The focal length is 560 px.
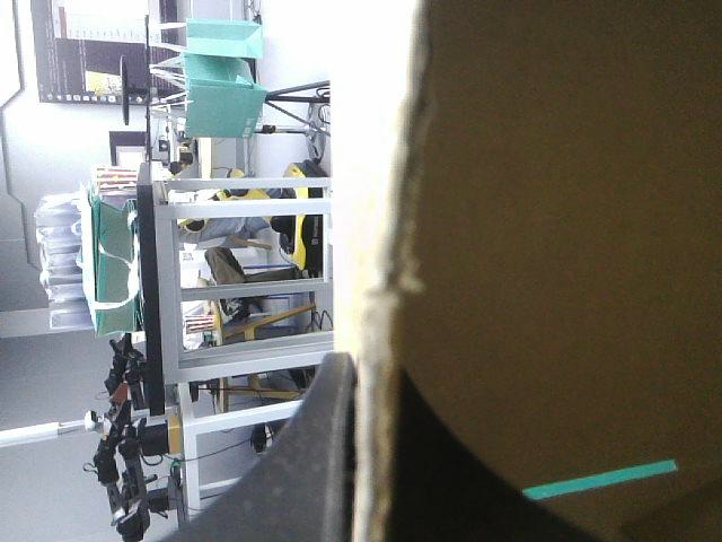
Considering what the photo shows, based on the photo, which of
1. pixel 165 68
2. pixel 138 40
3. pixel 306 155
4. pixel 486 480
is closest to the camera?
pixel 486 480

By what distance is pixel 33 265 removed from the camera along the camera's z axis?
4992 mm

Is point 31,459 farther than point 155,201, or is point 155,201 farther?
point 31,459

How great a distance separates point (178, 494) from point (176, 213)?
1204mm

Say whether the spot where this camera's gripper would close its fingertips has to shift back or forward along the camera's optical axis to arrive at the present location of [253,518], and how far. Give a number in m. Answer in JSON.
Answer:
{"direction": "back", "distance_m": 0.058}

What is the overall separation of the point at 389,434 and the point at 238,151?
188.73 inches

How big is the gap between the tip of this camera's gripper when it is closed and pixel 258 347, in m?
2.22

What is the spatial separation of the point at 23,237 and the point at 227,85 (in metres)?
3.40

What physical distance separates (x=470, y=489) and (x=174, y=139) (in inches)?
149.74

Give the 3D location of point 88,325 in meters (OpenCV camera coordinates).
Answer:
(-1.055, 0.325, 2.217)

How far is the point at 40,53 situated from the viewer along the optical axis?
5002 mm

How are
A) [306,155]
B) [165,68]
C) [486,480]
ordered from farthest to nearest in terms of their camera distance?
1. [306,155]
2. [165,68]
3. [486,480]

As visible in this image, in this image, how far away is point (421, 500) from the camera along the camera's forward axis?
0.07 meters

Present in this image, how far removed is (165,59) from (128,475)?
192.8 centimetres

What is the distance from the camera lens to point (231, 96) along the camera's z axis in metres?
2.66

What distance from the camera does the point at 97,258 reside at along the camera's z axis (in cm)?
182.0

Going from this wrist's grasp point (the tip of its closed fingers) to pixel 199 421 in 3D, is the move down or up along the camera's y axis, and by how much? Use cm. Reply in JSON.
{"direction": "down", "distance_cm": 59.9}

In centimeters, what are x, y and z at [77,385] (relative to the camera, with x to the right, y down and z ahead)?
(-206.6, 105.4, 417.0)

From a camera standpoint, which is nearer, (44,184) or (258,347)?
(258,347)

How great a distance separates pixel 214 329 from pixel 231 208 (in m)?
1.82

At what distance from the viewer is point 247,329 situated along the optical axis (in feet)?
11.78

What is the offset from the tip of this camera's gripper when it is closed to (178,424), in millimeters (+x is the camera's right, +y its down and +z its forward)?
(-622, 600, 1841)

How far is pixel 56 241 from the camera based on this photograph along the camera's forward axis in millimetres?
2119

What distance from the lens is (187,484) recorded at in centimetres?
205.0

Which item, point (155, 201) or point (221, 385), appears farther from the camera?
point (221, 385)

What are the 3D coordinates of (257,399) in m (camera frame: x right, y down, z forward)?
(-0.617, 0.976, 3.501)

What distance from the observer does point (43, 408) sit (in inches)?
154.47
